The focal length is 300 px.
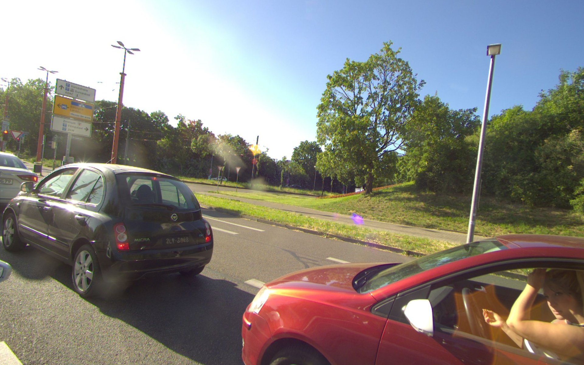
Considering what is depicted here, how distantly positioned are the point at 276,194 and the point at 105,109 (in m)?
47.1

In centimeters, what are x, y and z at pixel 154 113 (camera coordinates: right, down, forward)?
(-3373, -1794, 7300)

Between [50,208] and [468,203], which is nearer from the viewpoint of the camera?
[50,208]

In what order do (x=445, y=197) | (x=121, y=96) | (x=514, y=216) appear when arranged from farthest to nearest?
(x=121, y=96) → (x=445, y=197) → (x=514, y=216)

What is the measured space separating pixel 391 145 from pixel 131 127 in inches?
2222

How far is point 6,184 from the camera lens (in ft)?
23.4

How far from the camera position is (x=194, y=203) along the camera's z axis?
173 inches

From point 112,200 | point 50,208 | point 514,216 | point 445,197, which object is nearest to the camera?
point 112,200

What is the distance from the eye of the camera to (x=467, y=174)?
1957 centimetres

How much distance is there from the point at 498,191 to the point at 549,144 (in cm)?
431

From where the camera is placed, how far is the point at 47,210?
3.97m

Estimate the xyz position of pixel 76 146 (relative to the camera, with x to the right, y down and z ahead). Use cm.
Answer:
(-4387, -854, 6074)

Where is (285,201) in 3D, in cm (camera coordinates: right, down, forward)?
(-77, 105, 2909)

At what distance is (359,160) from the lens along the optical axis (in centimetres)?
2179

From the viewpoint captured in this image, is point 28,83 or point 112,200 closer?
point 112,200

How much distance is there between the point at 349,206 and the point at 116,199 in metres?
20.1

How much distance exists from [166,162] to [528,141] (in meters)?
68.7

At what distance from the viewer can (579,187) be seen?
15.1 metres

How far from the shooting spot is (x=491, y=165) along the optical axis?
1906cm

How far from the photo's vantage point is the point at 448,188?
2041cm

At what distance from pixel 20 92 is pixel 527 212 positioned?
94641 millimetres

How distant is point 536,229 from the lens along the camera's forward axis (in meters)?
14.3
